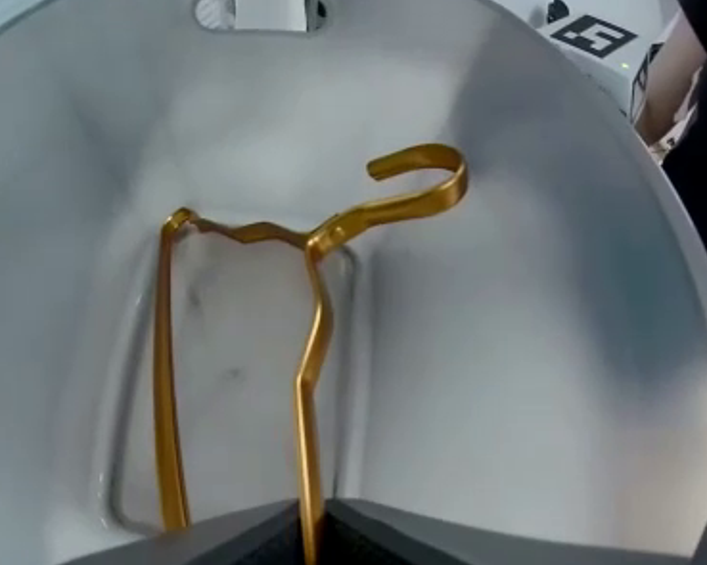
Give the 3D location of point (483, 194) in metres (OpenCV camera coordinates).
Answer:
(0.184, -0.130, 0.411)

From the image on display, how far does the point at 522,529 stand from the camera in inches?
7.94

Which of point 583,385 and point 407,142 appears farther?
point 407,142

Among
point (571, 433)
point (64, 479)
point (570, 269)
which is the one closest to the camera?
point (64, 479)

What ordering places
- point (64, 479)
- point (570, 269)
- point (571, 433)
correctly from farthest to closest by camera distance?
point (570, 269)
point (571, 433)
point (64, 479)

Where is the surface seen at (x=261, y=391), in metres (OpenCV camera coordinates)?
(-0.080, 0.094, 0.231)

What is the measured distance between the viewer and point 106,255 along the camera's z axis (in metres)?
0.244

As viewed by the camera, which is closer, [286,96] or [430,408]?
[430,408]

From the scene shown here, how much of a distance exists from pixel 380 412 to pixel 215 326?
0.570ft

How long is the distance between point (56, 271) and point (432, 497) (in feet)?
1.335

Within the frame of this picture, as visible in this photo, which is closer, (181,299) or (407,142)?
(181,299)

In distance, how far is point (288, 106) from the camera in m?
0.405

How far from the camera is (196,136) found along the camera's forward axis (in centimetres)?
36.9

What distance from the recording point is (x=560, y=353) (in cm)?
30.9

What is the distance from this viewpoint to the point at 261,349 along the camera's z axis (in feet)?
0.818

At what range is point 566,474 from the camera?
23.8 cm

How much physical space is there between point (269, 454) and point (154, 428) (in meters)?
0.109

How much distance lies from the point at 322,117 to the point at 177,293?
13.14 inches

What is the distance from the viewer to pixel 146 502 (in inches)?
6.48

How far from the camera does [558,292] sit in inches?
13.96

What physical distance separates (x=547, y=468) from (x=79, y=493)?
1.563 ft

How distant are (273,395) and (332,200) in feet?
0.753

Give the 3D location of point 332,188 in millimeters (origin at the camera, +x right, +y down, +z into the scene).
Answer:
(-24, -113, 354)
